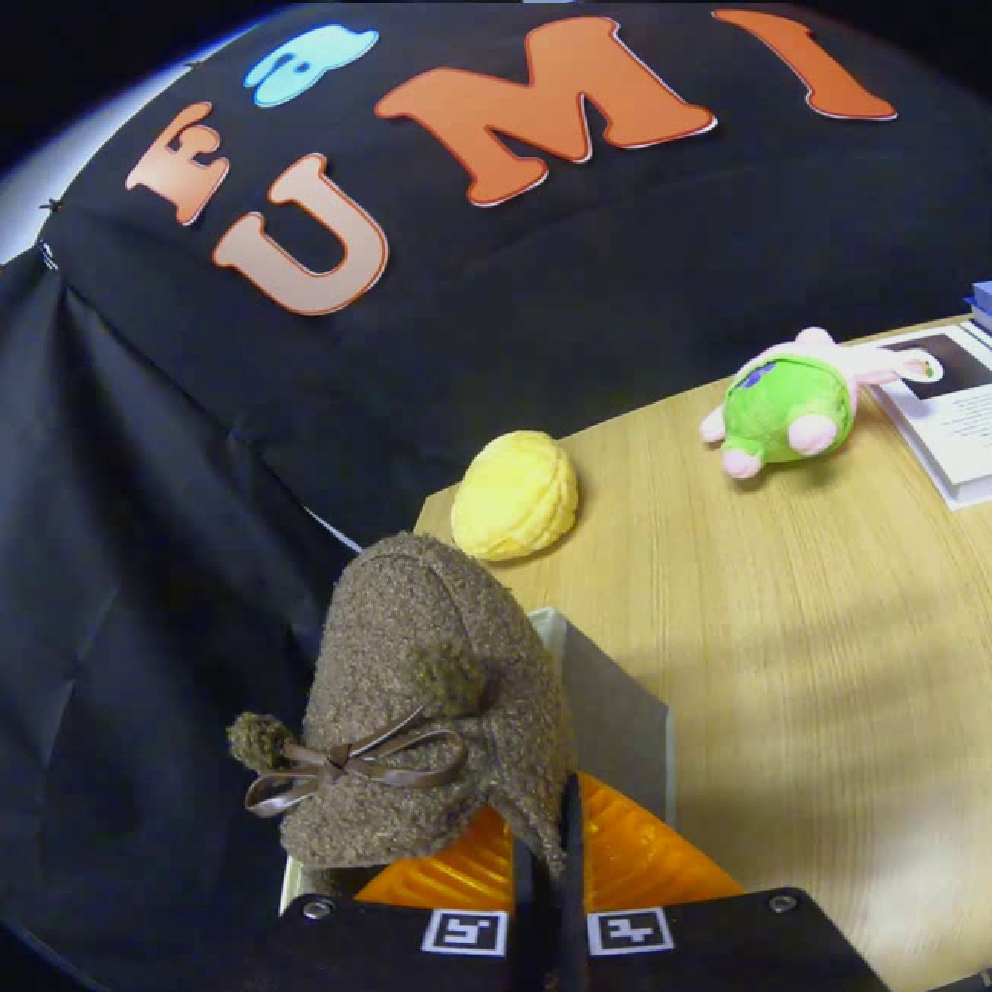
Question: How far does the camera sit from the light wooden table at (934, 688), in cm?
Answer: 25.1 cm.

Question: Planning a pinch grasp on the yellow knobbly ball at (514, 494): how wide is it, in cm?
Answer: 14.2 cm.

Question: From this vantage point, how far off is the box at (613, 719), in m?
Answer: 0.273 m.

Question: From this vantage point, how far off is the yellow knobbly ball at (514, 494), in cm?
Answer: 52.4 cm.

